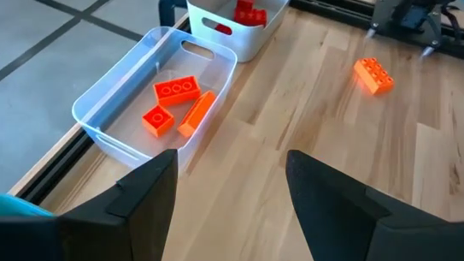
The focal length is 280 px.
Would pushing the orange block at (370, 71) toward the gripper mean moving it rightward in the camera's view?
no
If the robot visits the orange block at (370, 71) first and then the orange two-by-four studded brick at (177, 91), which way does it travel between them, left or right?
left
